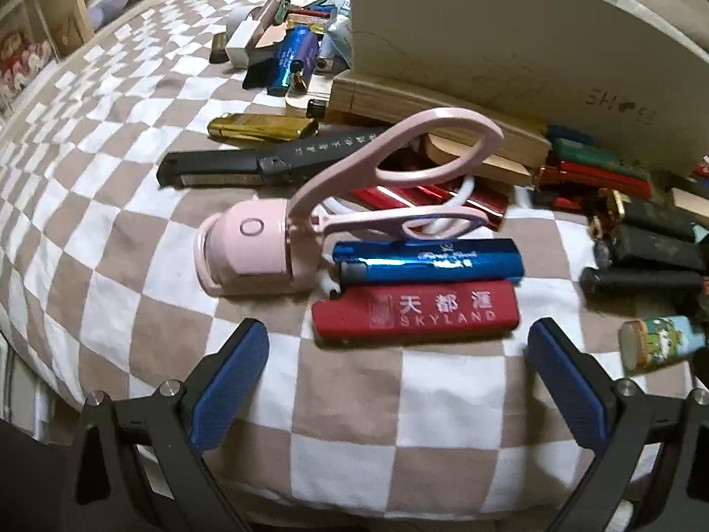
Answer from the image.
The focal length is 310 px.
the red SKYLAND lighter located at <418, 313> depth (from camera) (cm): 11
distance from the blue lighter located at <428, 263> to the pink eyelash curler located at <307, 234> (cm): 5
the blue lighter located at <428, 263> major axis length (cm): 8
